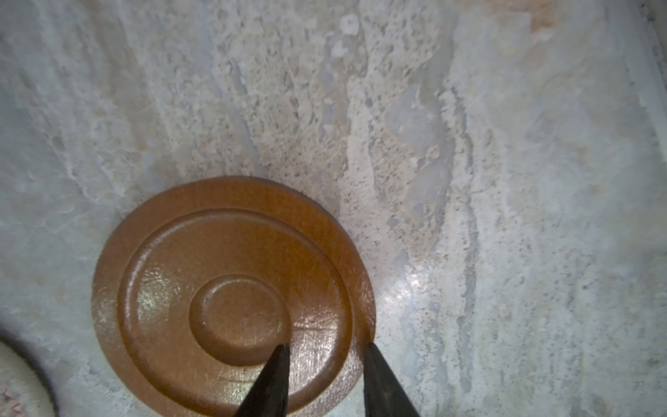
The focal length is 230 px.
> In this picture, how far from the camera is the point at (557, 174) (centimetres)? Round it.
9 cm
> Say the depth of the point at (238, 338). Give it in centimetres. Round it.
10 cm
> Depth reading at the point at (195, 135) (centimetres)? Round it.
8 cm
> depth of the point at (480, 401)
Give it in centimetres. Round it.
12 cm
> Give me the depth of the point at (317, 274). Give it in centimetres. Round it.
9 cm
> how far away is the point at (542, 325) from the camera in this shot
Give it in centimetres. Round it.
11 cm
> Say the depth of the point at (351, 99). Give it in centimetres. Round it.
8 cm
